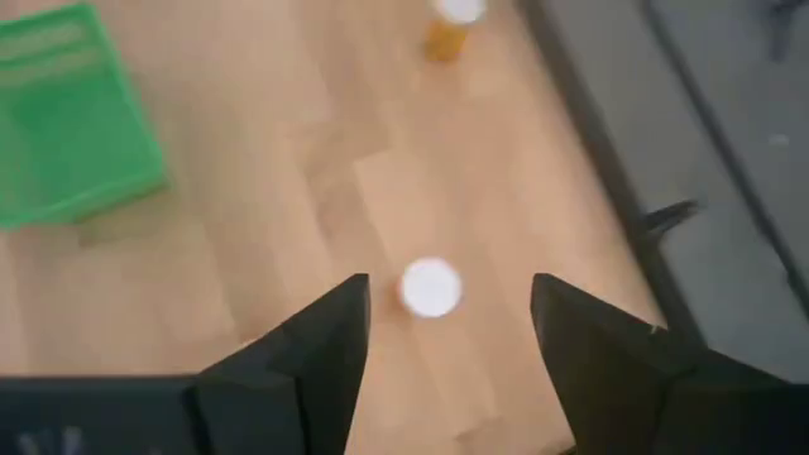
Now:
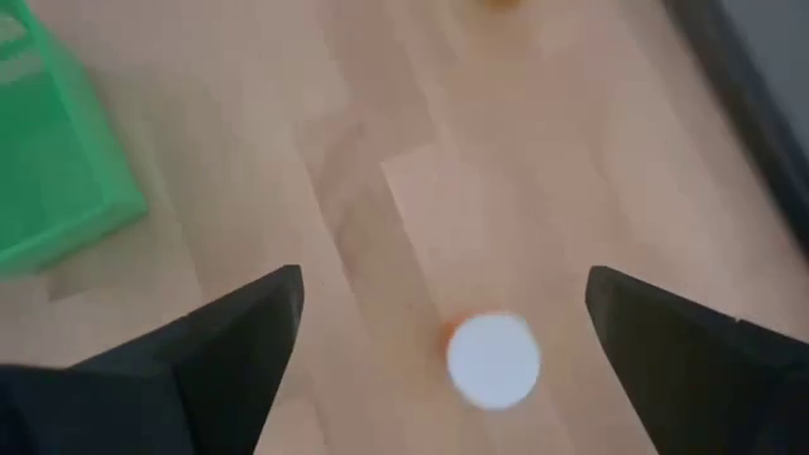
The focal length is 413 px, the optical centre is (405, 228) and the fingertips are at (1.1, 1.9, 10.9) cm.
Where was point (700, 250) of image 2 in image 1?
[565, 236]
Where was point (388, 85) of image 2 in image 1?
[362, 106]
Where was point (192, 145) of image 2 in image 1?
[205, 136]
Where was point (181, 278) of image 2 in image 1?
[193, 239]
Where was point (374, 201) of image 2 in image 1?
[348, 189]
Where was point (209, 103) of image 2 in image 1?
[219, 104]
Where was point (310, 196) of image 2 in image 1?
[298, 182]
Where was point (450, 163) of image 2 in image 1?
[405, 166]
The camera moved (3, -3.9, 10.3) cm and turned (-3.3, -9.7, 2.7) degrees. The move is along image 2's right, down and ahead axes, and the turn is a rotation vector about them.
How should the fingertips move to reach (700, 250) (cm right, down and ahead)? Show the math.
In image 1: (565, 236)
Lens distortion: small
Without the rotation = (565, 236) rotated by (3.3, 9.7, -2.7) degrees = (652, 202)
Shift in x = 652 - 700 = -48 px
Pixels from centre = 652 - 405 = 247 px
Depth = (focal length × move right - pixels from centre × move ahead) / shift = (413 × 3 - 247 × 10.3) / (-48) = (1239 - 2544.1) / (-48) = -1305.1 / (-48) = 27.2 cm
Right of the camera ≈ 19.8 cm
Down from the camera ≈ 1.5 cm
From the fingertips = (right, down, depth) - fingertips = (19.8, 1.5, 27.2) - (1.1, 1.9, 10.9) = (18.7, -0.4, 16.3) cm
Between the fingers? no
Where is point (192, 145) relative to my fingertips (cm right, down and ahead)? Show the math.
In image 1: (205, 136)
Lens distortion: small
Without the rotation = (205, 136) rotated by (3.3, 9.7, -2.7) degrees = (279, 125)
Shift in x = 279 - 192 = 87 px
Pixels from centre = 279 - 405 = -126 px
Depth = (focal length × move right - pixels from centre × move ahead) / shift = (413 × 3 - (-126) × 10.3) / 87 = (1239 - (-1297.8)) / 87 = 2536.8 / 87 = 29.2 cm
Right of the camera = (x - centre x) × depth / focal length = (192 - 405) × 29.2 / 413 = -15.1 cm
Down from the camera = (y - centre y) × depth / focal length = (145 - 228) × 29.2 / 413 = -5.9 cm
From the fingertips = (right, down, depth) - fingertips = (-15.1, -5.9, 29.2) - (1.1, 1.9, 10.9) = (-16.2, -7.8, 18.3) cm
Between the fingers? no
